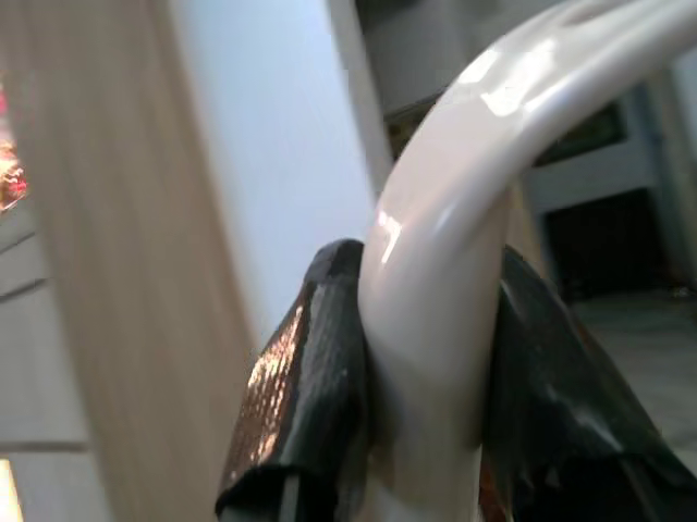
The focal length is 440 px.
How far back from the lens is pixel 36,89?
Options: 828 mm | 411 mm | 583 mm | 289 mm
828 mm
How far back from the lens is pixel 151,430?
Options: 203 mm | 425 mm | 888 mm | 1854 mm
888 mm
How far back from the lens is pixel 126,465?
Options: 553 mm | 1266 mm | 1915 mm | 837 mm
837 mm
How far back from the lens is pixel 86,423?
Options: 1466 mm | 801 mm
801 mm
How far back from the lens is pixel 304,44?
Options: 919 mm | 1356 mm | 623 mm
919 mm
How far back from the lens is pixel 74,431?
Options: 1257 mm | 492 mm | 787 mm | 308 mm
787 mm
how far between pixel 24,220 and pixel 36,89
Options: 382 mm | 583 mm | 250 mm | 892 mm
250 mm
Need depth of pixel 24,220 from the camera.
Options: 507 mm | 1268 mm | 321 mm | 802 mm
802 mm
